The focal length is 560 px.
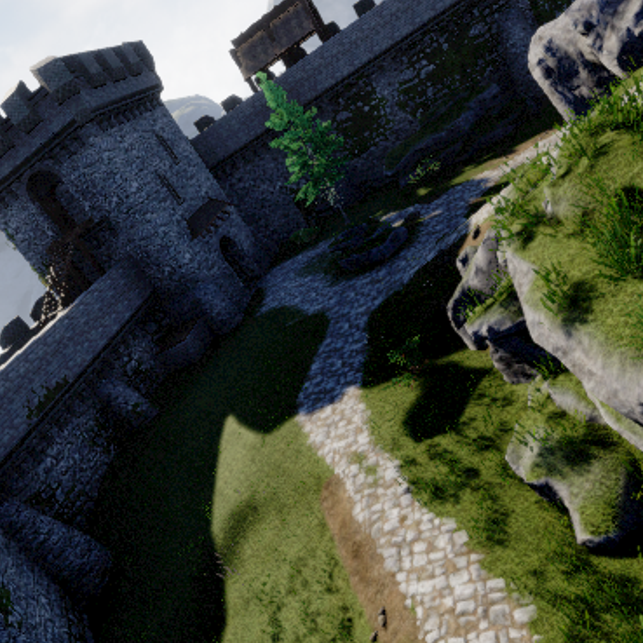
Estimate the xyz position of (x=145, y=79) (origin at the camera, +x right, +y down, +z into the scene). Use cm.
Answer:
(-1162, -1580, 3634)

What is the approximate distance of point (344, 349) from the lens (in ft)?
72.8

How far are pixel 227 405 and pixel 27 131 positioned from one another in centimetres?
1908

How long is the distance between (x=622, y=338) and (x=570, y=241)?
2.77 metres

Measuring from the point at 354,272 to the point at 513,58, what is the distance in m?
19.7

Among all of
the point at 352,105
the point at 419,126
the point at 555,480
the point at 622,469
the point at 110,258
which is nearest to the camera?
the point at 622,469

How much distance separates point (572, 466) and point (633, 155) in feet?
18.6

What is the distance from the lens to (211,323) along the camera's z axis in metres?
33.7

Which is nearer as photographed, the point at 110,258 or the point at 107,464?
the point at 107,464

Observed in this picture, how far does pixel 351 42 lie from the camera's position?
38.5 metres

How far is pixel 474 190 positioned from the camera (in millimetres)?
29560

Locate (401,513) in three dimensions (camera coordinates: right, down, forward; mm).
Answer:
(1857, 4560, 13231)

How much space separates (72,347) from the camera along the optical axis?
26.5m

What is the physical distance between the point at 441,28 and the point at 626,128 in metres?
31.8

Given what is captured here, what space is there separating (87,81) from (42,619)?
87.6ft

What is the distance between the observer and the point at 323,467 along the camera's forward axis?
1698cm

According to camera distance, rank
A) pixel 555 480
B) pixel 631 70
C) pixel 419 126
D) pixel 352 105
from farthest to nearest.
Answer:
pixel 352 105, pixel 419 126, pixel 631 70, pixel 555 480

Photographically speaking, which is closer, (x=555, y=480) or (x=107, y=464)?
(x=555, y=480)

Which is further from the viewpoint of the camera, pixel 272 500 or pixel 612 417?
pixel 272 500

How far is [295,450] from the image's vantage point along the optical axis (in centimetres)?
1861

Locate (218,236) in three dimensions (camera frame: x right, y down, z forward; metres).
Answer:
(-7.02, -5.70, 37.25)

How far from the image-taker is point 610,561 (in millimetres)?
9715

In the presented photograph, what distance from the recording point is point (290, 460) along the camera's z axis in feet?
60.5
